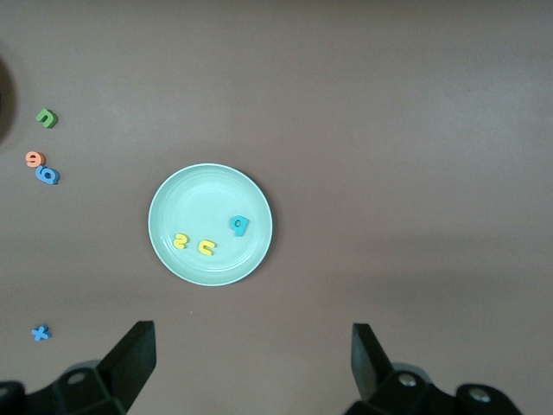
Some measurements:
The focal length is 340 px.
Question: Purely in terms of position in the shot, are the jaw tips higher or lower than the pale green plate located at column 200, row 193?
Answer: The jaw tips are lower in the shot.

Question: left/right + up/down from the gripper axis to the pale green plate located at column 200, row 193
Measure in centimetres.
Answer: That's 11.3 cm left and 4.1 cm up.

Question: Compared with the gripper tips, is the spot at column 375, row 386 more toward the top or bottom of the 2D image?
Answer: The spot at column 375, row 386 is closer to the bottom edge than the gripper tips.

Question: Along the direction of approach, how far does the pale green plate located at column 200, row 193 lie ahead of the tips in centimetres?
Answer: Approximately 38.8 cm.

